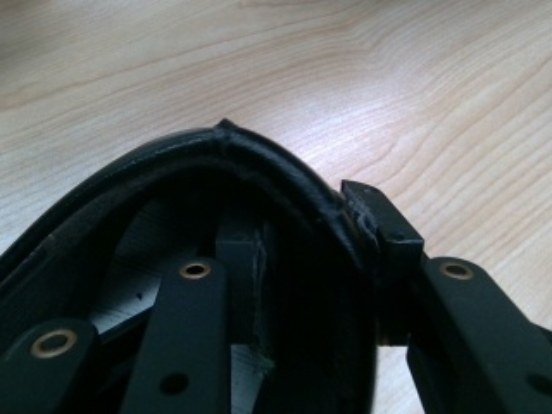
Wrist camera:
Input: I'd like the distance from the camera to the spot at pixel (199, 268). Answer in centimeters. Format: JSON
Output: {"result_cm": 7.6}
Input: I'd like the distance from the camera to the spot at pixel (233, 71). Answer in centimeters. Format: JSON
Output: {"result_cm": 17.2}
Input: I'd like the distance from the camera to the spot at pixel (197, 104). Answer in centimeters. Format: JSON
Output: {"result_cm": 16.5}
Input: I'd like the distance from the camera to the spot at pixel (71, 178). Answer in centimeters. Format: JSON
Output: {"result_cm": 14.6}
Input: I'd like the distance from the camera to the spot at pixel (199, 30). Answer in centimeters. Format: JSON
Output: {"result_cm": 17.2}
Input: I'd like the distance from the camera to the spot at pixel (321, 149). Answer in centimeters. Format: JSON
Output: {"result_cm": 17.4}
